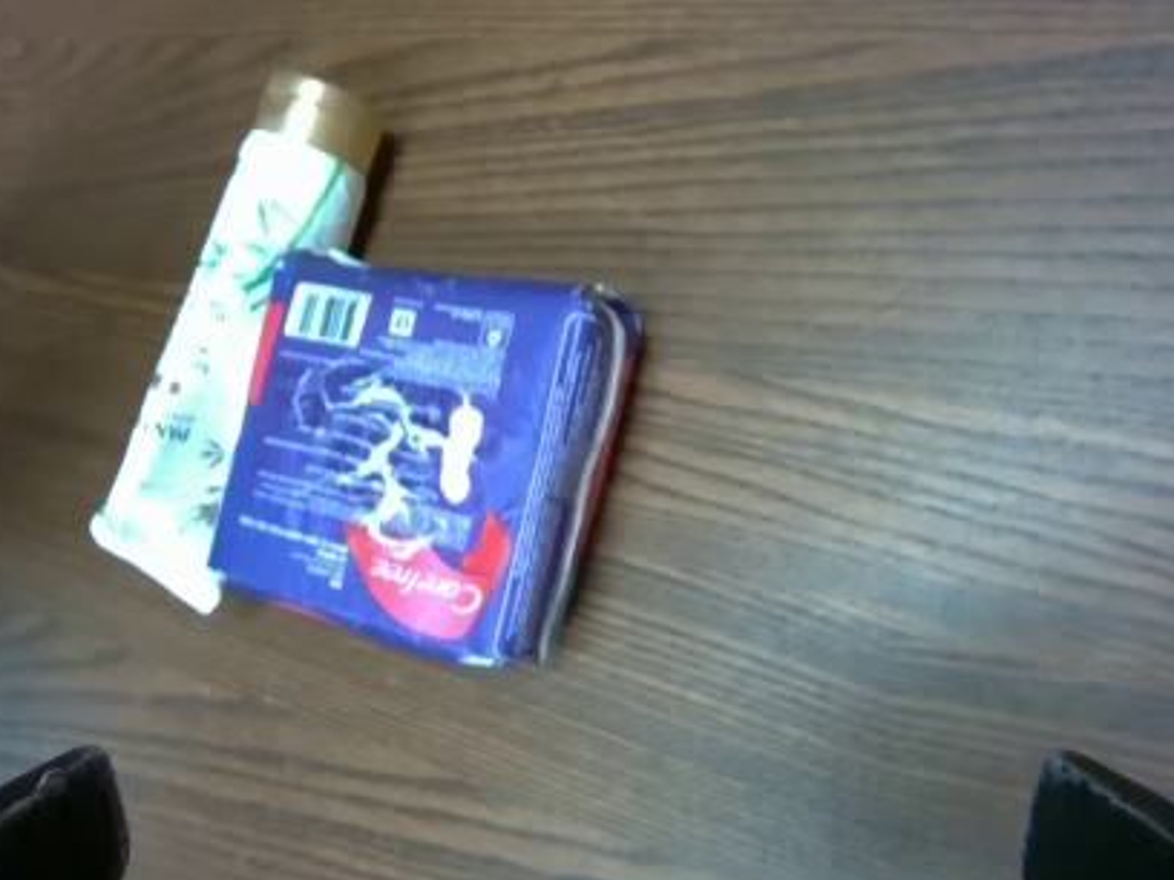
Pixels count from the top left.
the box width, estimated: 4.9 inches
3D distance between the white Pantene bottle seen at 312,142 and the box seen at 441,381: 4.9 inches
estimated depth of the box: 11.6 inches
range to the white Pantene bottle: 13.9 inches
